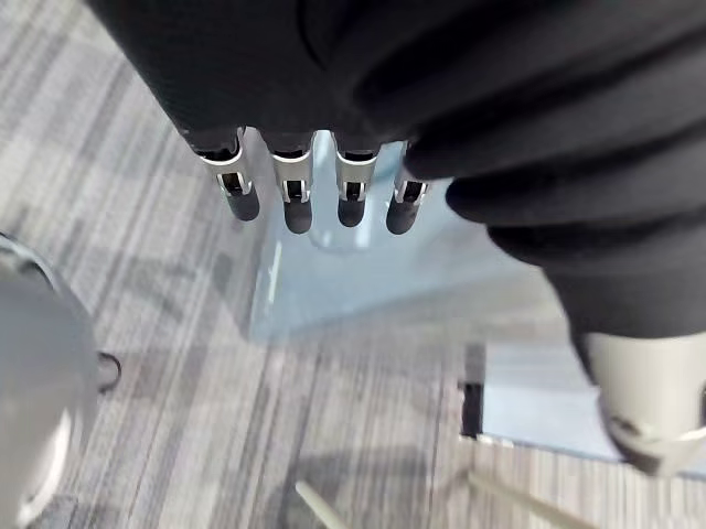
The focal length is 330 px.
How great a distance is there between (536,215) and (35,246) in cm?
64.7

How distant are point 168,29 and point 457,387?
862 millimetres

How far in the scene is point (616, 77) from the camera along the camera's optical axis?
1.66 inches

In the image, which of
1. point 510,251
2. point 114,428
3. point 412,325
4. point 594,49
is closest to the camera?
point 594,49

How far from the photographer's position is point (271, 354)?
2.061 feet

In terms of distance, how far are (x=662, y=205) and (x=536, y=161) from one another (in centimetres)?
2.9

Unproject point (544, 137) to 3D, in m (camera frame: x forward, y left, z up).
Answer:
(0.069, -0.038, 0.028)

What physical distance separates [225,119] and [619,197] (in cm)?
9.7

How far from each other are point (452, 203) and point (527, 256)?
0.03 metres

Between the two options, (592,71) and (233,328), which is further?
(233,328)

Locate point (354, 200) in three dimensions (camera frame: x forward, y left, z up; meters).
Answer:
(0.179, 0.004, 0.040)

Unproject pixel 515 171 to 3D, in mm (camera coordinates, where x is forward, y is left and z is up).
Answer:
(85, -39, 26)

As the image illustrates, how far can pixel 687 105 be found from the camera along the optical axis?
0.197 feet

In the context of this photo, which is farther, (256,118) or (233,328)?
(233,328)

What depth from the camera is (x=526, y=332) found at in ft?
0.93

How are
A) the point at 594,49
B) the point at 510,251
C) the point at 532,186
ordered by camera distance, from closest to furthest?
the point at 594,49 < the point at 532,186 < the point at 510,251

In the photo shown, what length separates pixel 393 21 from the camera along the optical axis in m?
0.06

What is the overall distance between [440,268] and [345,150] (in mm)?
133

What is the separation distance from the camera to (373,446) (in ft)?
2.33

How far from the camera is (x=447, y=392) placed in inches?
32.01

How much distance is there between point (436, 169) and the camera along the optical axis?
0.252ft

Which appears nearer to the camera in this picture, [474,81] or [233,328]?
[474,81]

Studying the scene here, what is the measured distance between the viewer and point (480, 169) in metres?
0.08
